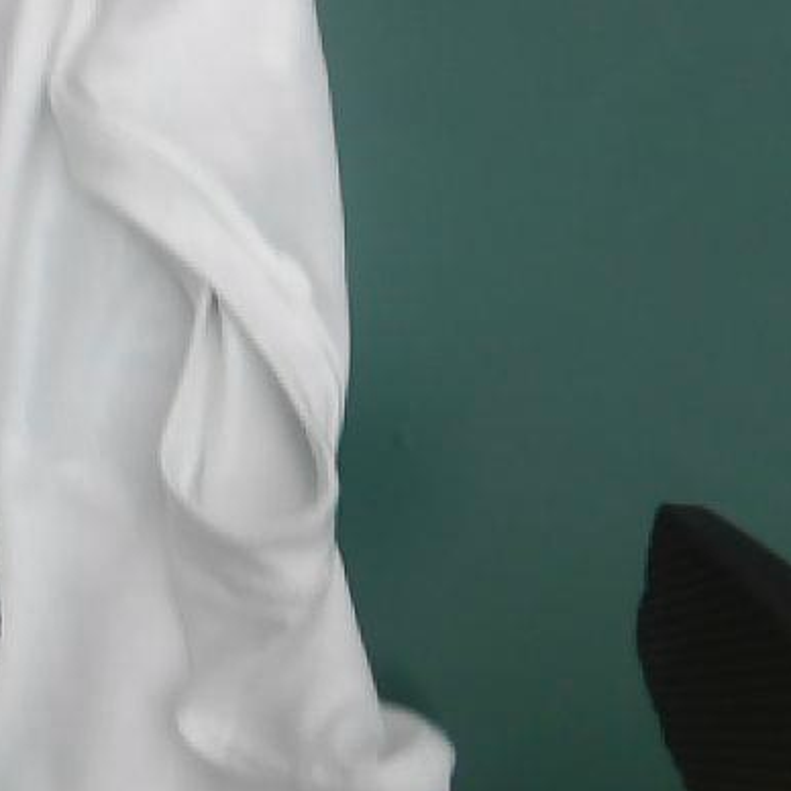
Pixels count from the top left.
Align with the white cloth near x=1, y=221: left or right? Left
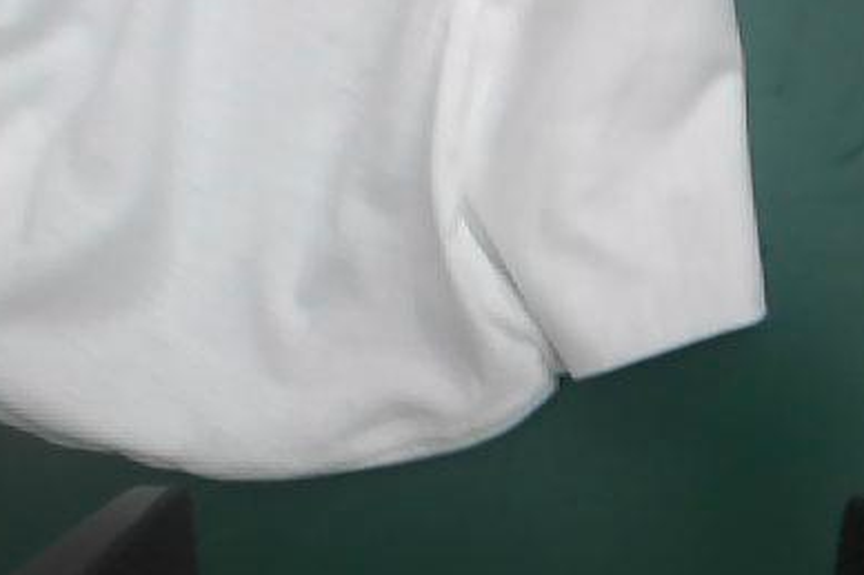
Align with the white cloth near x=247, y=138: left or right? Left
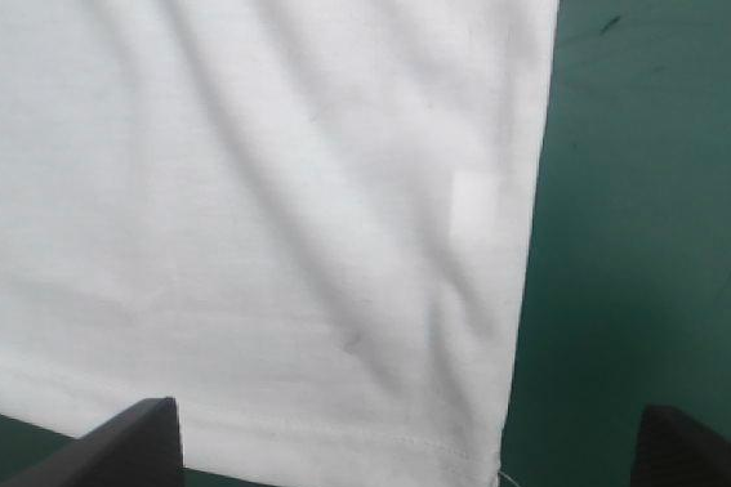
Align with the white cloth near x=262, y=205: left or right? Left
